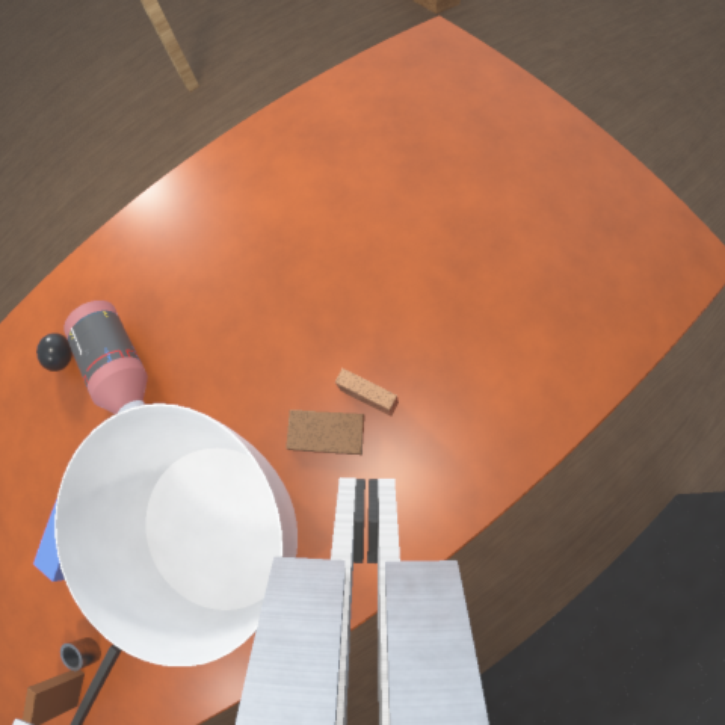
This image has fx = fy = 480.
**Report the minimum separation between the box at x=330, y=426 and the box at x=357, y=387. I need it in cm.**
1.0 centimeters

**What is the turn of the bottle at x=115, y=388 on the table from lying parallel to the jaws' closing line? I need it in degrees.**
52 degrees

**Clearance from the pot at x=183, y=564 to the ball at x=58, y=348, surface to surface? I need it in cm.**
16.2 centimeters

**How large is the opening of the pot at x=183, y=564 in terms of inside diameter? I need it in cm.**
19.3 centimeters

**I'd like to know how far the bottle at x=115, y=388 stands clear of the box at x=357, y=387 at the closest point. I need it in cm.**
18.4 centimeters

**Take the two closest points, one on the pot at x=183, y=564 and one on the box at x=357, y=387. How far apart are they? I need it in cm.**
8.7 centimeters

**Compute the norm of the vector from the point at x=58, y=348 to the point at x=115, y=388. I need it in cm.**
11.6 centimeters

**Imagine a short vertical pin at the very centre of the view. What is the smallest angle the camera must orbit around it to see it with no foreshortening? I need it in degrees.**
73 degrees

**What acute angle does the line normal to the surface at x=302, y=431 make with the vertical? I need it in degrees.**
0 degrees

